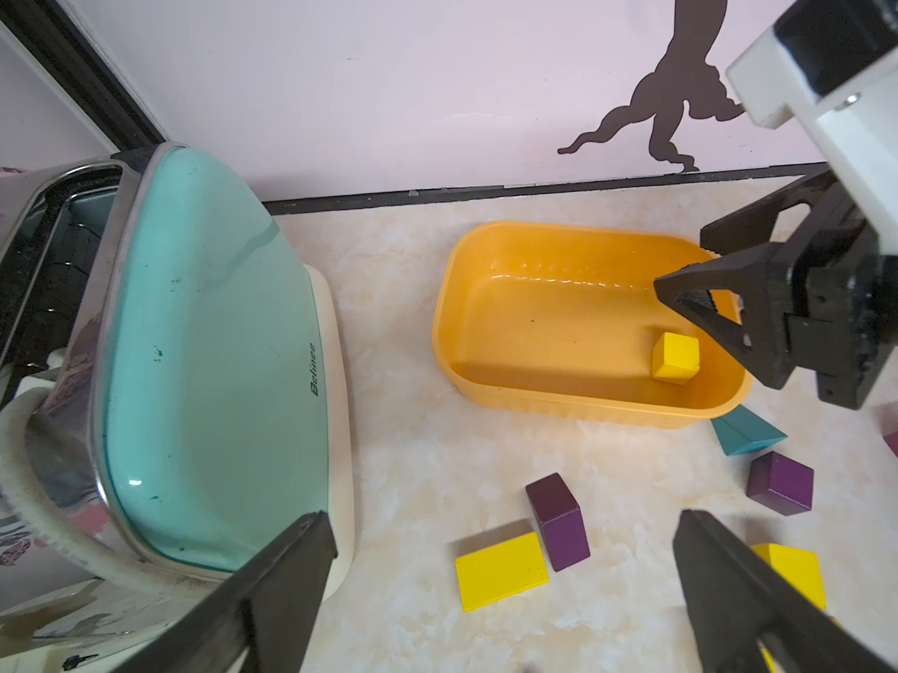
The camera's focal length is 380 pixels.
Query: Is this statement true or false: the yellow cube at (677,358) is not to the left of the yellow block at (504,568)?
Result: true
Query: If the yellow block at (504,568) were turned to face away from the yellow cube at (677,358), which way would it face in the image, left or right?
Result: left
